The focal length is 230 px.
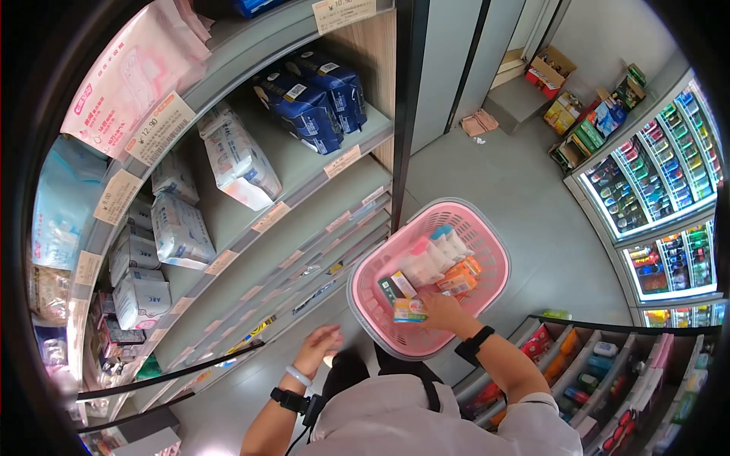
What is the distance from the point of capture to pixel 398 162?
0.387m

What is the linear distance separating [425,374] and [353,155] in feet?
1.509

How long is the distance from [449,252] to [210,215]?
651 mm

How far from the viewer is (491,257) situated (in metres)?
0.603

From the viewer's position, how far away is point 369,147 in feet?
1.019

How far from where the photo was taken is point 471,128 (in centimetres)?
140.8

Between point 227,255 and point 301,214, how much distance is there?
0.550 feet

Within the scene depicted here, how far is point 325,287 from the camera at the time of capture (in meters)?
1.097

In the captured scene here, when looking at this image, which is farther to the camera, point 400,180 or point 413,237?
point 413,237

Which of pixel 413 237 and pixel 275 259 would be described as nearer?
pixel 275 259

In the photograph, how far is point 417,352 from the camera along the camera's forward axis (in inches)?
20.61

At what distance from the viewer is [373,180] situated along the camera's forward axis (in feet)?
1.509

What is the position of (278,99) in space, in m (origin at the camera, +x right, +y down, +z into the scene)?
(-0.117, -0.165, 0.223)

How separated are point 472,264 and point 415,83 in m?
0.610

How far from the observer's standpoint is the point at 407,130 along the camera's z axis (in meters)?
0.292

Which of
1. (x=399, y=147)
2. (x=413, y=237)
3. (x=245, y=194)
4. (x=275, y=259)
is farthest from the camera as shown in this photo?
(x=413, y=237)

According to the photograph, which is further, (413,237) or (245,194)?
(413,237)

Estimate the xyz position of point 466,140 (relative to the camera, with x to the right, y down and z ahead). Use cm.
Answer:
(60.4, -66.9, 140.5)

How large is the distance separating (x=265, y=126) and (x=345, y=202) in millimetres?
213

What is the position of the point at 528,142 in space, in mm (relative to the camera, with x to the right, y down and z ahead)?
(1102, -705, 1344)

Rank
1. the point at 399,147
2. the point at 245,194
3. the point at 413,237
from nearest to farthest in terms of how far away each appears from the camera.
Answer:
the point at 245,194 → the point at 399,147 → the point at 413,237

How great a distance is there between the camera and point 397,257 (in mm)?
778

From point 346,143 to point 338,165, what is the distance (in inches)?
1.30
